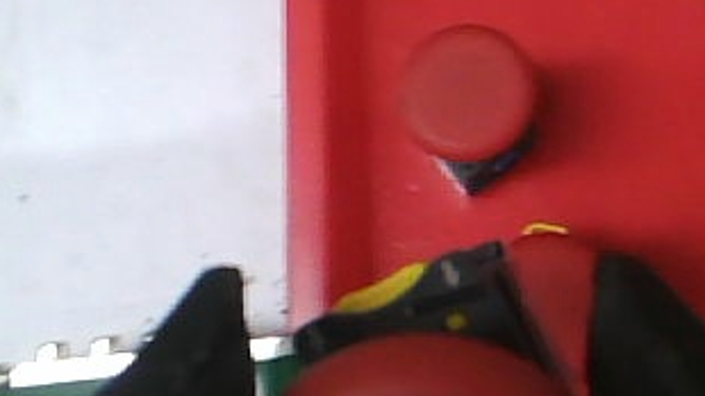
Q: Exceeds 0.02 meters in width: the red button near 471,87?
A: yes
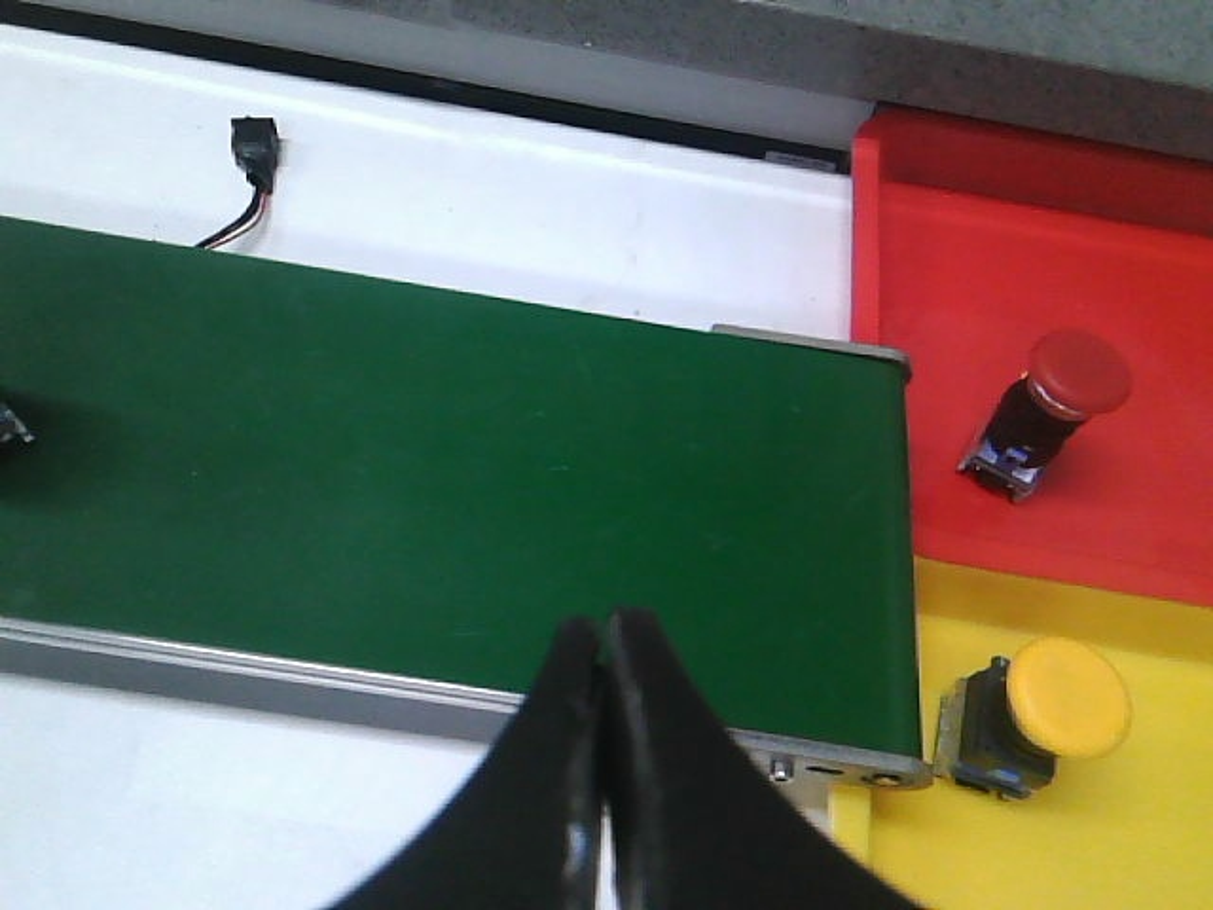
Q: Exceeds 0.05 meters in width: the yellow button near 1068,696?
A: no
